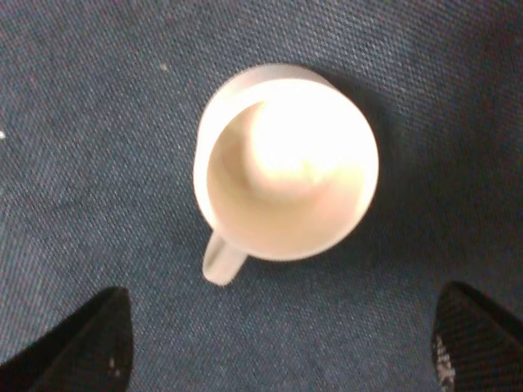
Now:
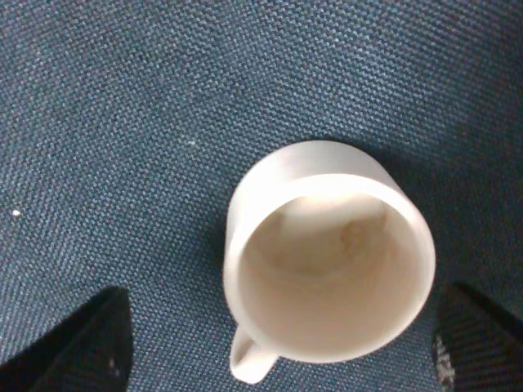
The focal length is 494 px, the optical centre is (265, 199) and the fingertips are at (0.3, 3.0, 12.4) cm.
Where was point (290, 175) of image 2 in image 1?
[250, 84]
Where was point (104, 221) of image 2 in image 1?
[83, 144]
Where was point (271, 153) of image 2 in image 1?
[236, 77]
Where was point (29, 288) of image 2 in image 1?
[13, 210]
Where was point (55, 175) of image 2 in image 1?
[38, 98]
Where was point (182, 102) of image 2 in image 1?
[153, 26]
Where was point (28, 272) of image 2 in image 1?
[13, 194]
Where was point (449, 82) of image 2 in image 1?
[393, 11]
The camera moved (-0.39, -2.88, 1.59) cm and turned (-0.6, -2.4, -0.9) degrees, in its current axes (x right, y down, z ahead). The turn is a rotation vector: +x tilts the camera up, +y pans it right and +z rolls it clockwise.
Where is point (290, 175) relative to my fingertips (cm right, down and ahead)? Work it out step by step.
Match in image 1: (250, 84)
Lens distortion: small
Without the rotation = (250, 84) rotated by (0.6, 2.4, 0.9) degrees = (273, 79)
Parallax in y = 79 - 175 = -96 px
Pixels from centre = 79 - 199 = -120 px
Depth = (focal length * move down - pixels from centre * move ahead) / parallax = (494 * (-2.88) - (-120) * 1.59) / (-96) = (-1422.72 - (-190.8)) / (-96) = -1231.92 / (-96) = 12.8 cm
Right of the camera = (x - centre x) * depth / focal length = (290 - 265) * 12.8 / 494 = 0.6 cm
Down from the camera = (y - centre y) * depth / focal length = (175 - 199) * 12.8 / 494 = -0.6 cm
From the fingertips = (right, down, depth) - fingertips = (0.6, -0.6, 12.8) - (0.3, 3.0, 12.4) = (0.3, -3.6, 0.4) cm
Between the fingers? no
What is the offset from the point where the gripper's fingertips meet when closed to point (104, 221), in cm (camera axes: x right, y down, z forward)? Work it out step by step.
Match in image 1: (83, 144)
Lens distortion: small
Without the rotation = (83, 144) rotated by (0.6, 2.4, 0.9) degrees = (107, 137)
Parallax in y = 137 - 221 = -84 px
Pixels from centre = 137 - 199 = -62 px
Depth = (focal length * move down - pixels from centre * move ahead) / parallax = (494 * (-2.88) - (-62) * 1.59) / (-84) = (-1422.72 - (-98.58)) / (-84) = -1324.14 / (-84) = 15.8 cm
Right of the camera = (x - centre x) * depth / focal length = (104 - 265) * 15.8 / 494 = -5.1 cm
Down from the camera = (y - centre y) * depth / focal length = (221 - 199) * 15.8 / 494 = 0.7 cm
From the fingertips = (right, down, depth) - fingertips = (-5.1, 0.7, 15.8) - (0.3, 3.0, 12.4) = (-5.4, -2.3, 3.4) cm
Between the fingers? no
